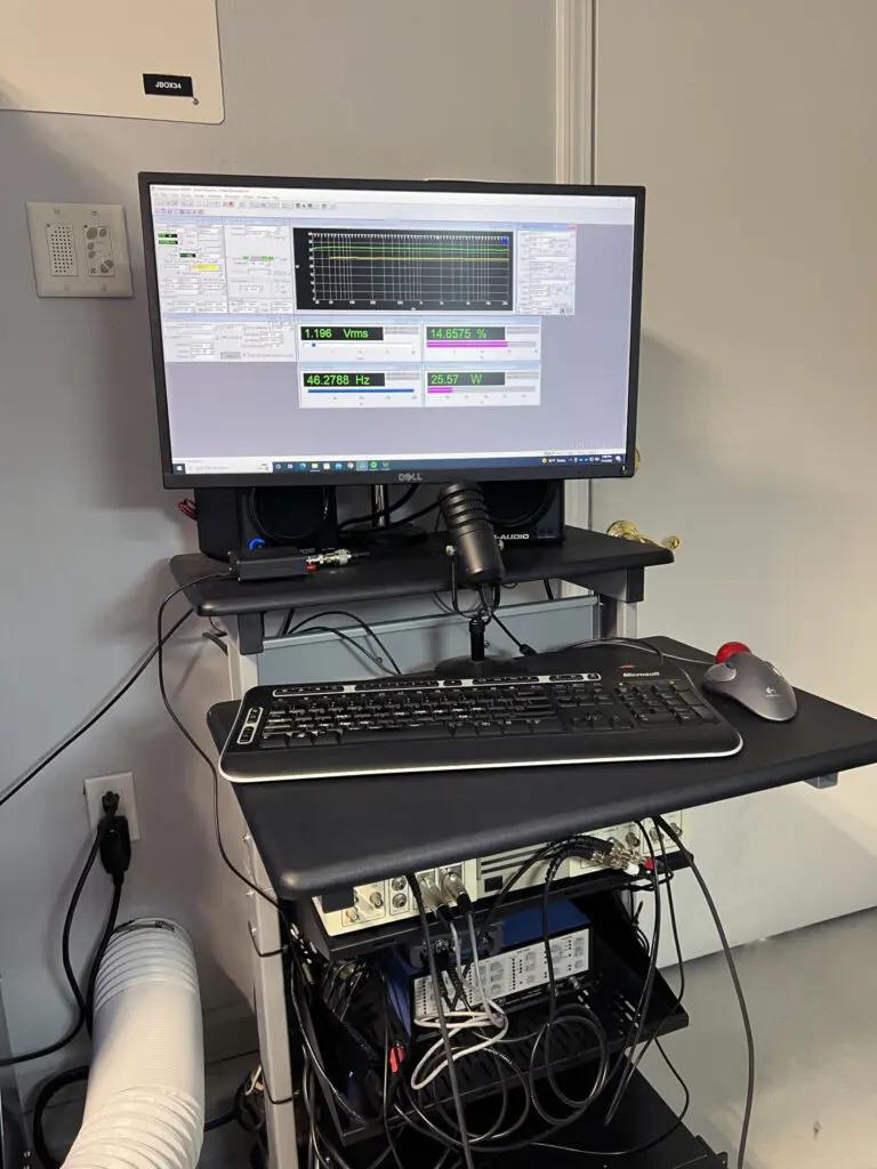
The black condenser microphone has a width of 0.05m.
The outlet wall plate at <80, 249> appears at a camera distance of 1.43m.
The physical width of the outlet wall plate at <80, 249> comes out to 0.13m.
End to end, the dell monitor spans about 0.53m.
